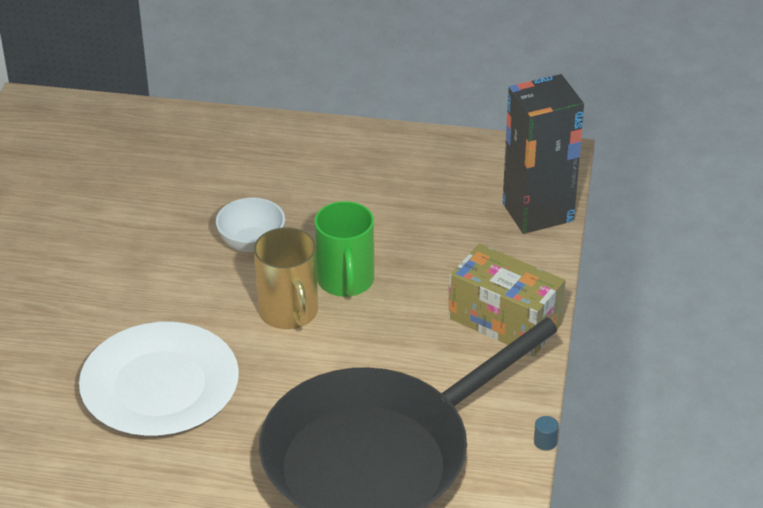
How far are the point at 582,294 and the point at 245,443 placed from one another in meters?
1.673

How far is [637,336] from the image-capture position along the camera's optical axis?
3.615m

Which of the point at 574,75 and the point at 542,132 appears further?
the point at 574,75

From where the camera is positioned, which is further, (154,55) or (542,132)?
(154,55)

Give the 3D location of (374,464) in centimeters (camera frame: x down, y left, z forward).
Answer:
(24.6, 0.8, 210.8)

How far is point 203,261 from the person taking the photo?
7.810 ft

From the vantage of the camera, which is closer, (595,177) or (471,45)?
(595,177)

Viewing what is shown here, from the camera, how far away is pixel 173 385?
2.206m

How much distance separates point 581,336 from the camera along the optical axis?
3616 mm

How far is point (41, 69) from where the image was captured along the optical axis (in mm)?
3711

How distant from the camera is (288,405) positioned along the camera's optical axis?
2138 mm

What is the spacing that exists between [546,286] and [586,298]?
4.877 feet

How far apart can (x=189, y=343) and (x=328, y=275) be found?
0.657ft

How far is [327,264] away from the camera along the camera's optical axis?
2.301 metres

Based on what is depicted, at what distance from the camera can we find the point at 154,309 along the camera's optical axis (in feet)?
7.588

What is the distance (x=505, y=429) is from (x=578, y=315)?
5.018 ft

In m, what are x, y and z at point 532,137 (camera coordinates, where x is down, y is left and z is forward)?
(-0.149, -0.192, 2.310)
